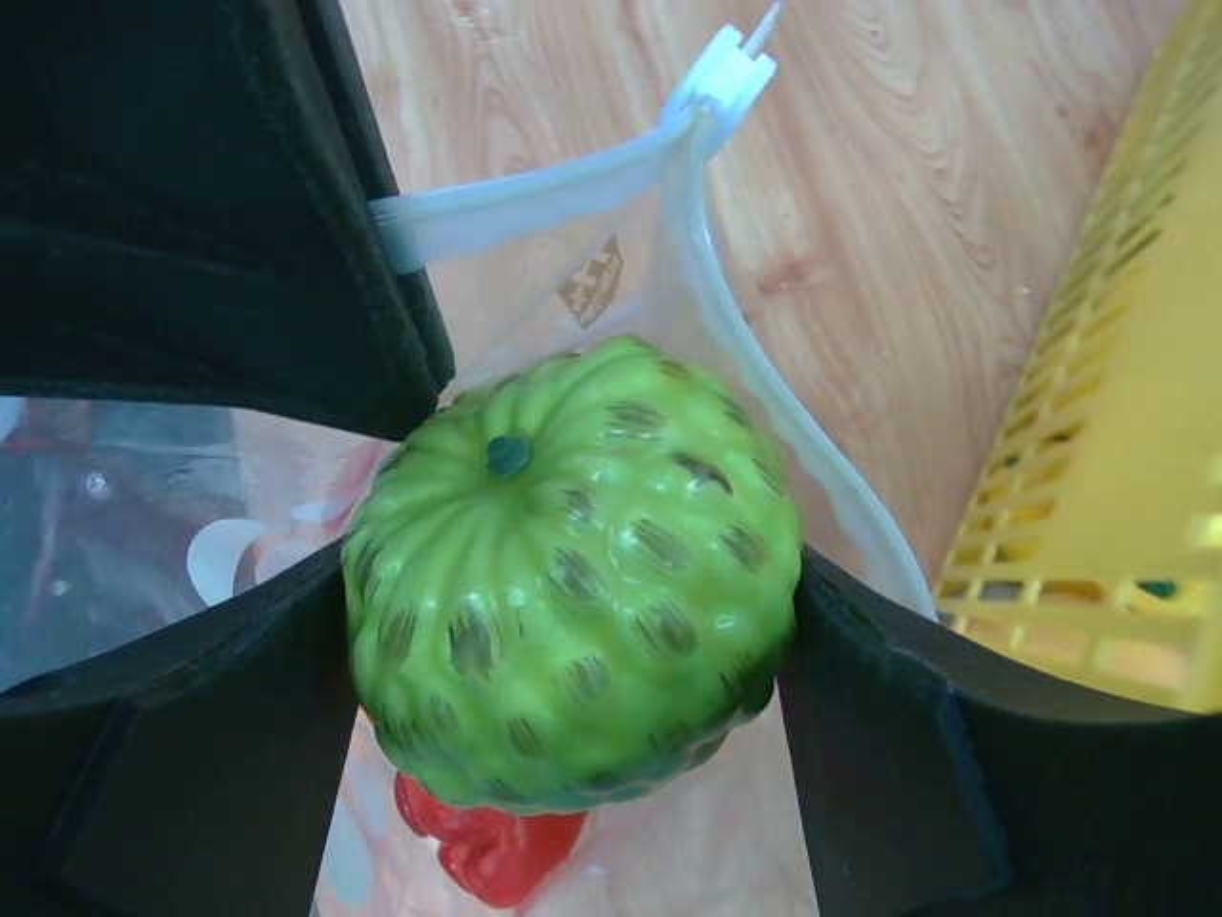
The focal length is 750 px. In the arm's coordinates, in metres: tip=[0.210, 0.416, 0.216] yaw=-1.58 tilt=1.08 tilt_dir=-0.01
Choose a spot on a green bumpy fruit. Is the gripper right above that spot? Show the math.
Green bumpy fruit: at (575, 549)
Spot straight below the gripper: (573, 551)
Gap right in the picture ≈ 0.003 m
Gap up in the picture ≈ -0.004 m
Picture right, in the arm's axes = (cos(yaw), sin(yaw)) = (cos(-1.58), sin(-1.58)) = (-0.009, -1.000)
Picture up, in the arm's axes = (-sin(yaw), cos(yaw)) = (1.000, -0.009)
Move = gap right × picture right + gap up × picture up = 0.003 × (-0.009, -1.000) + (-0.004) × (1.000, -0.009) = (-0.004, -0.003) m
Target = tip + move = (0.210, 0.416) + (-0.004, -0.003) = (0.206, 0.413) m
Distance to move = √((-0.004)² + (-0.003)²) = 0.005 m
Lined up (within 0.02 m)? 0.005 < 0.02, so yes
